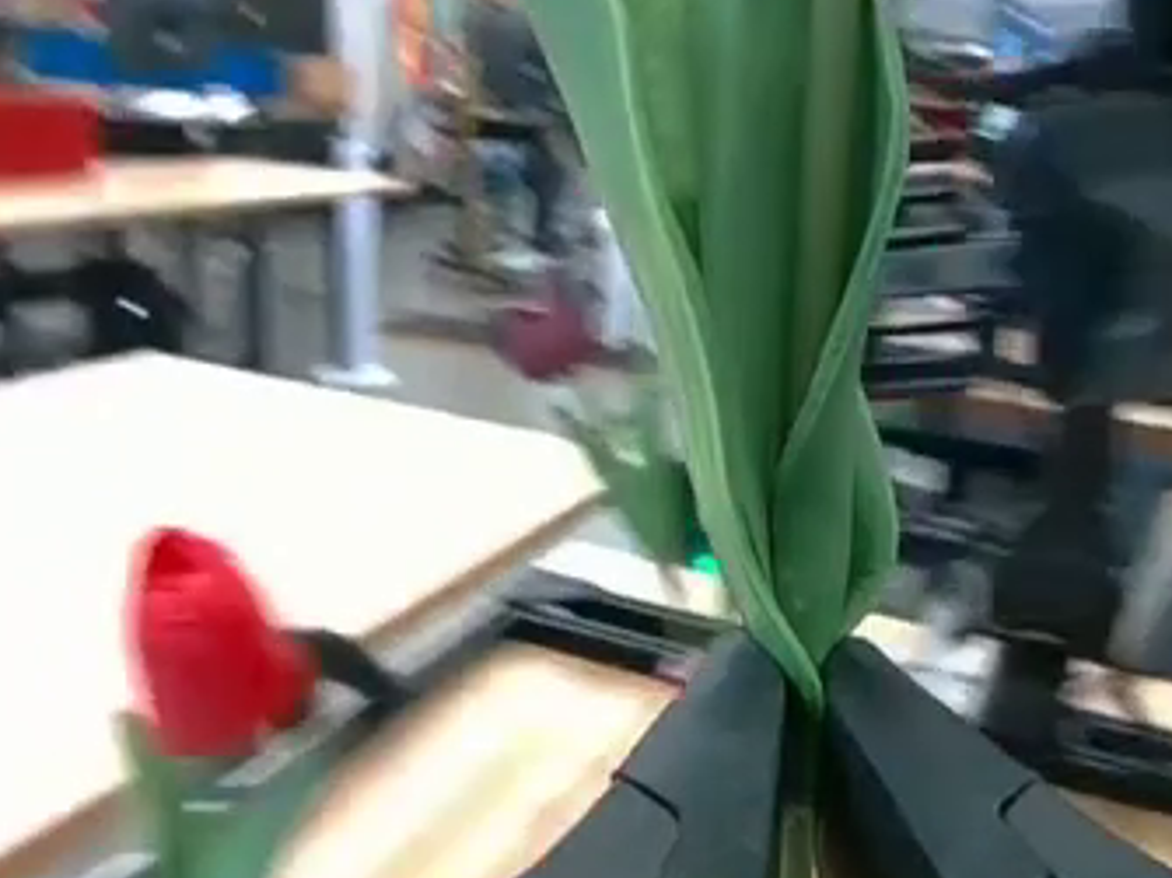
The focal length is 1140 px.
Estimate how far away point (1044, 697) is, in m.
0.722
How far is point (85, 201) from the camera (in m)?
2.854
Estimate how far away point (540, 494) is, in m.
1.127
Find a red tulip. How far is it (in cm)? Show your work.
Pixel: (222, 662)
Endpoints: (136, 571), (260, 737)
Size in pixels = sqrt((260 - 136)**2 + (737 - 571)**2) = 207 px
Physical size ~ 4.1 cm
Depth = focal length * physical size / size in pixels = 1140 * 4.1 / 207 = 22.6 cm
